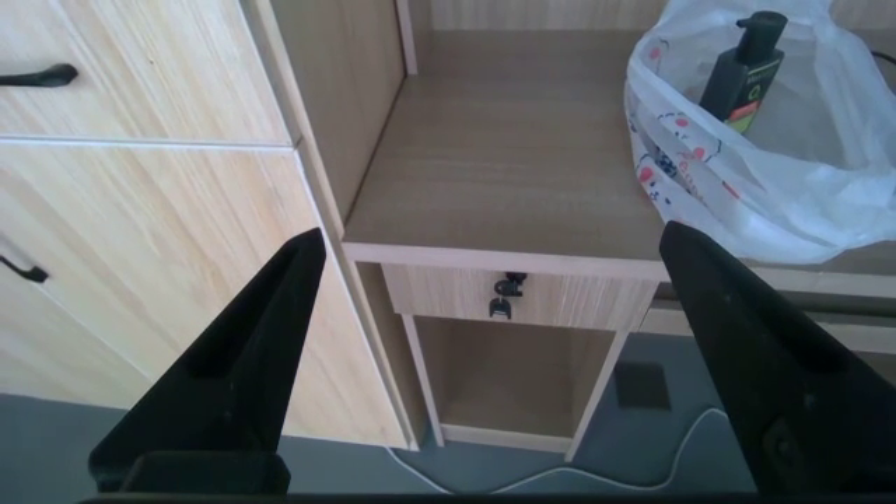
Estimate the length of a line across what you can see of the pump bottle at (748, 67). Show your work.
True span ≈ 5.7 cm
Edge pixels: (721, 53), (772, 79)
Apparent span = √((772 - 721)² + (79 - 53)²) = 57 px
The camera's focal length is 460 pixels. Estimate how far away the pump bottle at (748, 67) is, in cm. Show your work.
Distance = focal length × true span / apparent span = 460 × 5.7 / 57 = 46.0 cm
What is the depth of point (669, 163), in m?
0.42
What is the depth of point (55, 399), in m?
0.98
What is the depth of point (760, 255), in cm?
36.5
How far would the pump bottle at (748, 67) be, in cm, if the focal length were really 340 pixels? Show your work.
Distance = focal length × true span / apparent span = 340 × 5.7 / 57 = 34.0 cm
